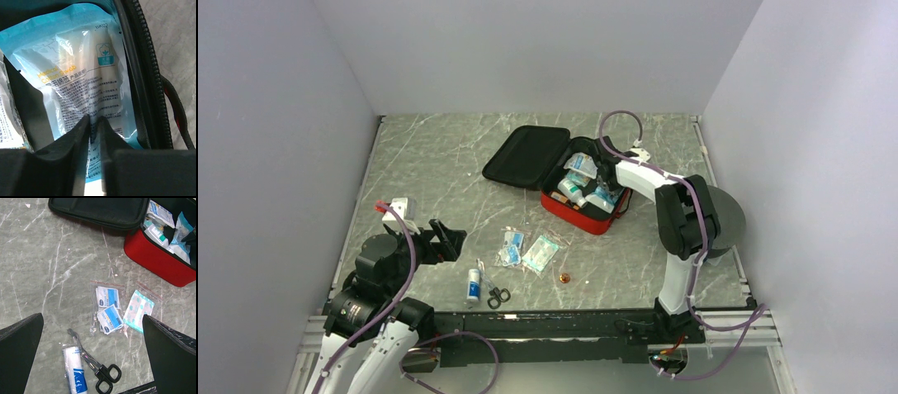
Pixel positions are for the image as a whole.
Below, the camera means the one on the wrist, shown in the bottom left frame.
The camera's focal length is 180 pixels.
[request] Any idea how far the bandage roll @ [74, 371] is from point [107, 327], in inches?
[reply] 4.5 in
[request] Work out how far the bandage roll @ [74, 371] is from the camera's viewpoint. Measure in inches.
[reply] 11.8 in
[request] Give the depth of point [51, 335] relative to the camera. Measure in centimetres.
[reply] 33.4 cm
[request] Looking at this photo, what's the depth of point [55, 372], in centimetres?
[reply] 31.6 cm
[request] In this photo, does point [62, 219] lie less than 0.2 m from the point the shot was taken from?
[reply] nope
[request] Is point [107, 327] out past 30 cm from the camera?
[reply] yep
